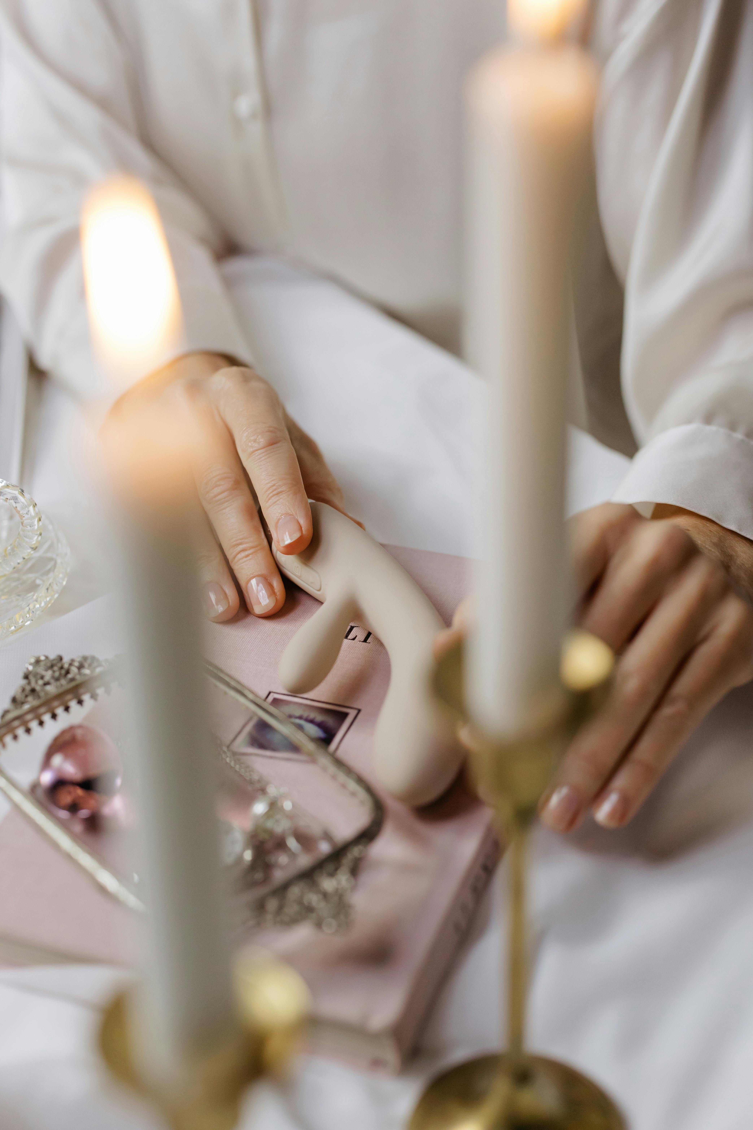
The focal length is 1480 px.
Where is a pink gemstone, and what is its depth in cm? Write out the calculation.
Pixel: (82, 774)
Edge pixels: (69, 725), (94, 816)
Size in pixels = √((94 - 69)² + (816 - 725)²) = 94 px
Actual size ≈ 3.3 cm
Distance = focal length · actual size / size in pixels = 1480 · 3.3 / 94 = 52.0 cm
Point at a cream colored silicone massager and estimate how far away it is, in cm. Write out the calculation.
Pixel: (401, 633)
Edge pixels: (313, 502), (435, 798)
Size in pixels = √((435 - 313)² + (798 - 502)²) = 320 px
Actual size ≈ 12.6 cm
Distance = focal length · actual size / size in pixels = 1480 · 12.6 / 320 = 58.3 cm
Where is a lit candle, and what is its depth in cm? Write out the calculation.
Pixel: (163, 646)
Edge pixels: (122, 179), (183, 1080)
Size in pixels = √((183 - 122)² + (1080 - 179)²) = 903 px
Actual size ≈ 18.7 cm
Distance = focal length · actual size / size in pixels = 1480 · 18.7 / 903 = 30.6 cm
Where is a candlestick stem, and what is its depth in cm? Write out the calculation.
Pixel: (516, 941)
Edge pixels: (514, 1068), (518, 819)
Size in pixels = √((518 - 514)² + (1068 - 819)²) = 249 px
Actual size ≈ 6.4 cm
Distance = focal length · actual size / size in pixels = 1480 · 6.4 / 249 = 38.0 cm
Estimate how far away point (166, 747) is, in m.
0.299
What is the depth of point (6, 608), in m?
0.646
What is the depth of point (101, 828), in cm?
50.0
